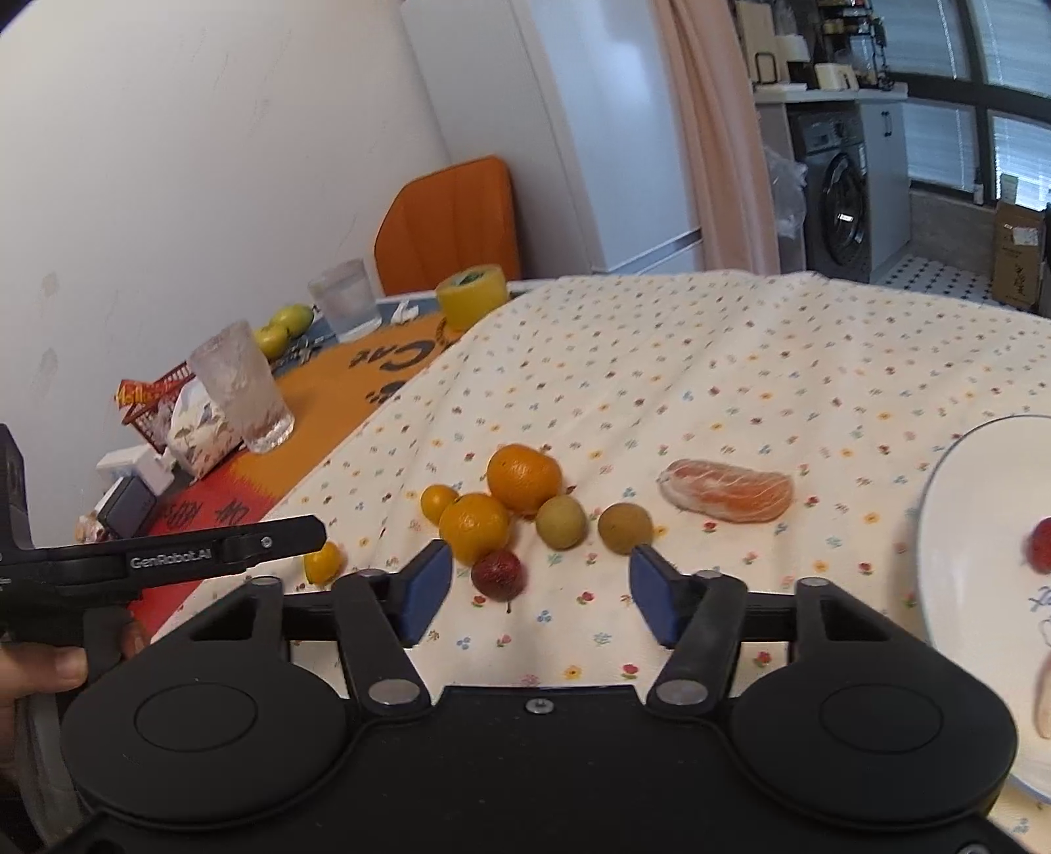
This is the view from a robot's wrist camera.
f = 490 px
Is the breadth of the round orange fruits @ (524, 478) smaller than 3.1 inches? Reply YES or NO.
YES
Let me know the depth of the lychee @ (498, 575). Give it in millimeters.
232 millimeters
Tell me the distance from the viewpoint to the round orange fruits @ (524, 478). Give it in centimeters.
26.4 centimeters
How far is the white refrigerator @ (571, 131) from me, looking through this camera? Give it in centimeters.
82.7 centimeters
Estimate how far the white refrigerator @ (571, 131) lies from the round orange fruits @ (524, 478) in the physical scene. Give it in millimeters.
837 millimeters
